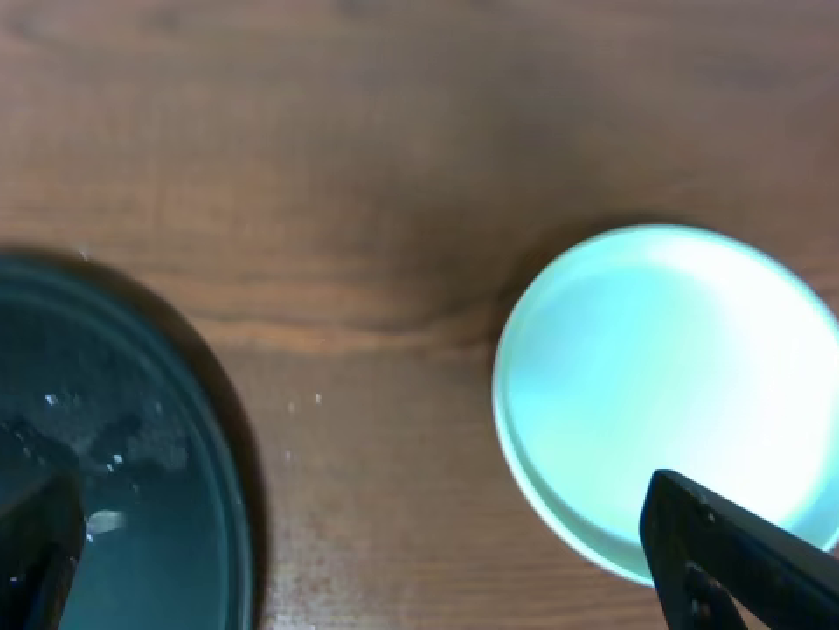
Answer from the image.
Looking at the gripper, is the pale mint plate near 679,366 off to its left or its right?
Right.
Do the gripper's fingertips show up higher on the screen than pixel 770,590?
Yes.
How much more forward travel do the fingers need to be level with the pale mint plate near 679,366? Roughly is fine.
About 21 cm.
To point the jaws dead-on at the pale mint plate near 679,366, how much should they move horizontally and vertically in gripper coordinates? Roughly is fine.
Right by 18 cm, then down by 9 cm.
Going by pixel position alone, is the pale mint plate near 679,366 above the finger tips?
Yes.
